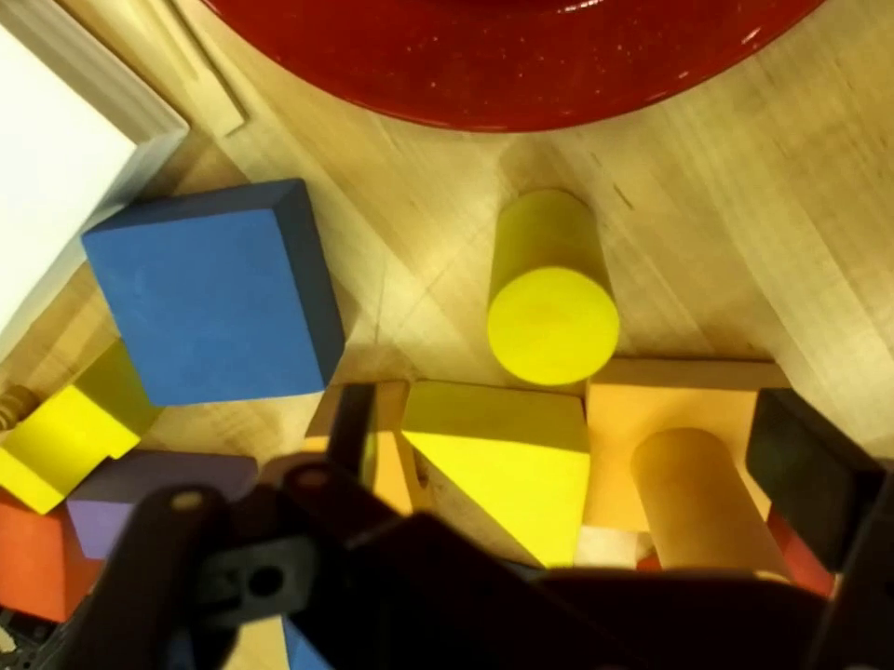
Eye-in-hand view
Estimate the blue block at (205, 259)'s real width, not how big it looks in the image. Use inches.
About 3.2 inches.
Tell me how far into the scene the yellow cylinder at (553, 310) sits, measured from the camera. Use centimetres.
About 19.2 centimetres.
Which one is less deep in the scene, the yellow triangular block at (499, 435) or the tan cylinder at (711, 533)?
The tan cylinder.
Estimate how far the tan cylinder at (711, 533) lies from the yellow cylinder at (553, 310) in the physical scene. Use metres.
About 0.096 metres.
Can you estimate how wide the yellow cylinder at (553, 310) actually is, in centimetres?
About 3.6 centimetres.
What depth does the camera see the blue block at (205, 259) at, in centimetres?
About 24.0 centimetres.
